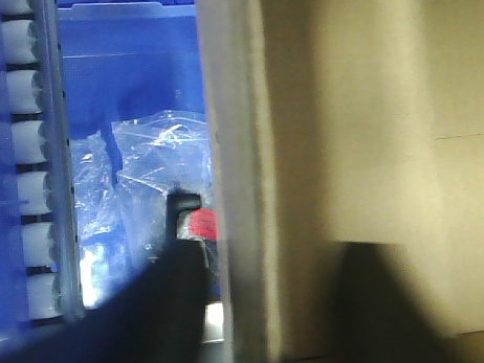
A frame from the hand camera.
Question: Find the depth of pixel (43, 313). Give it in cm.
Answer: 35.9

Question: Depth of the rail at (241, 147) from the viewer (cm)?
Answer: 8.6

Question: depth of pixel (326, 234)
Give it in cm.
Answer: 29.9

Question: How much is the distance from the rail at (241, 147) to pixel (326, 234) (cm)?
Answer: 22.2

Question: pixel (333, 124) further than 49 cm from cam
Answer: no

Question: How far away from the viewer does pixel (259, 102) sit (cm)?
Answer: 8.3

